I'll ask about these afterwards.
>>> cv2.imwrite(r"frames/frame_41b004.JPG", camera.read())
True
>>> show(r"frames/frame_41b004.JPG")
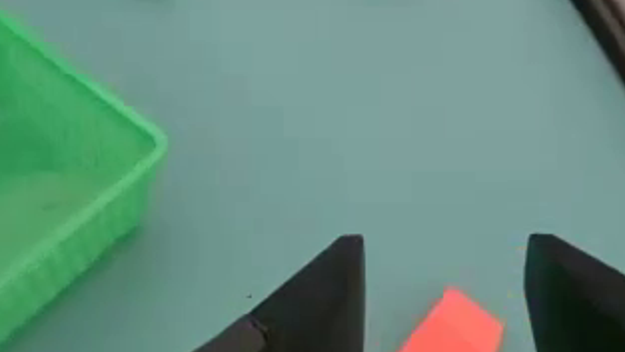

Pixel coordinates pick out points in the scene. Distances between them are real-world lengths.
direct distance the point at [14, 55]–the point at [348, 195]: 6.0 inches.
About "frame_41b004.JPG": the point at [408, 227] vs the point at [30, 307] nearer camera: The point at [30, 307].
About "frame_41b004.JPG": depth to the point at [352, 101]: 13.1 inches.
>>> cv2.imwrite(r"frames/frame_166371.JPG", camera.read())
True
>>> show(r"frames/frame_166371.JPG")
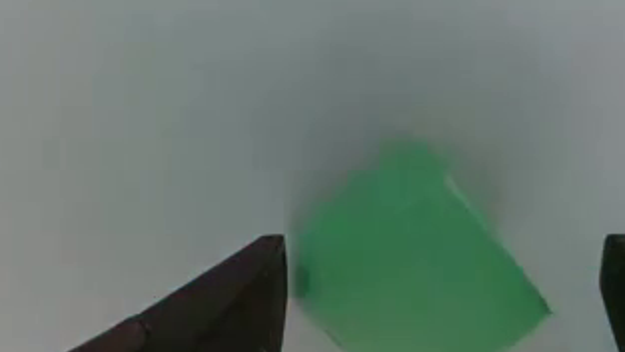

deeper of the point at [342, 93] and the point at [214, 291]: The point at [342, 93].
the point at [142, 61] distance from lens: 4.6 inches.
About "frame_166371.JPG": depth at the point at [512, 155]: 4.9 inches.
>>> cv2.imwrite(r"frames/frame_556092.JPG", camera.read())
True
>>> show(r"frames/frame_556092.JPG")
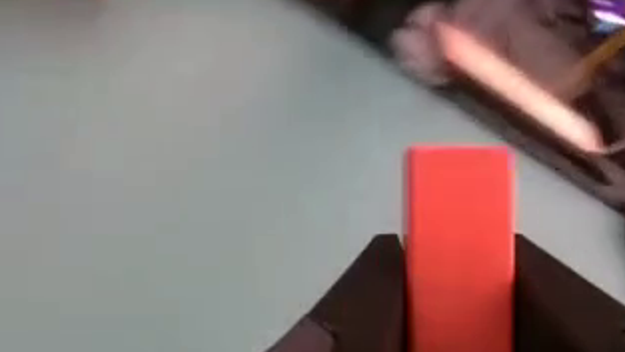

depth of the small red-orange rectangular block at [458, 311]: 3.4 inches.
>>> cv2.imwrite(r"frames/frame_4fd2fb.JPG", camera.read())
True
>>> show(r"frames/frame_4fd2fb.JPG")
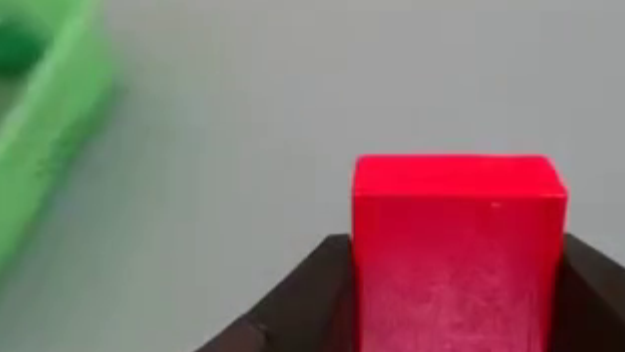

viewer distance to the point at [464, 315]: 3.7 inches.
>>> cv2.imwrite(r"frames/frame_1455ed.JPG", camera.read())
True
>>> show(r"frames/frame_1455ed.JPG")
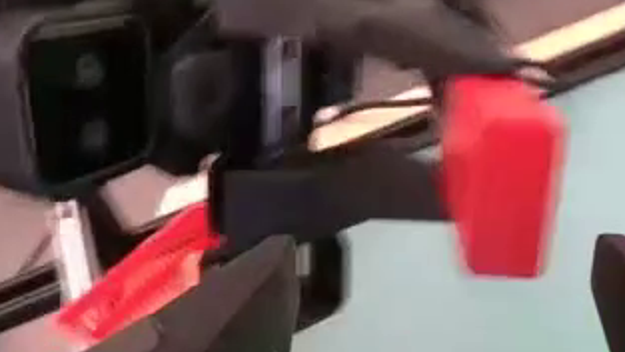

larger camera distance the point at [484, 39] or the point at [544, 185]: The point at [484, 39].
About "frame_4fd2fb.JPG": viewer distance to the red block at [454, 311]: 3.7 inches.
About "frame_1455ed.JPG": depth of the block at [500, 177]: 4.1 inches.
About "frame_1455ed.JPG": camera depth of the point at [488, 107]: 4.2 inches.
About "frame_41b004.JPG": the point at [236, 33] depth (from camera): 13.7 inches.
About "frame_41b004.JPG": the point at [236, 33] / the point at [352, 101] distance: 2.9 inches.
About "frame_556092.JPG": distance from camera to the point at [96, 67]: 14.2 inches.
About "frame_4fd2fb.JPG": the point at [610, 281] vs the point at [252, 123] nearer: The point at [610, 281].
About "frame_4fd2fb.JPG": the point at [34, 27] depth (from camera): 9.9 inches.
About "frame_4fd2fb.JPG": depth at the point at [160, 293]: 9.8 inches.
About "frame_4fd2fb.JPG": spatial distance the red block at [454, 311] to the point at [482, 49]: 7.3 inches.
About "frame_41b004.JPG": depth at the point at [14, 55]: 10.6 inches.
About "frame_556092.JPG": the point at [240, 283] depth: 13.3 inches.
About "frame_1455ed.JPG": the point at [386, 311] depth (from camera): 17.0 inches.
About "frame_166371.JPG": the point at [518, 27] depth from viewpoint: 4.6 inches.
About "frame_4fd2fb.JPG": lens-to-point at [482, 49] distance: 10.1 inches.
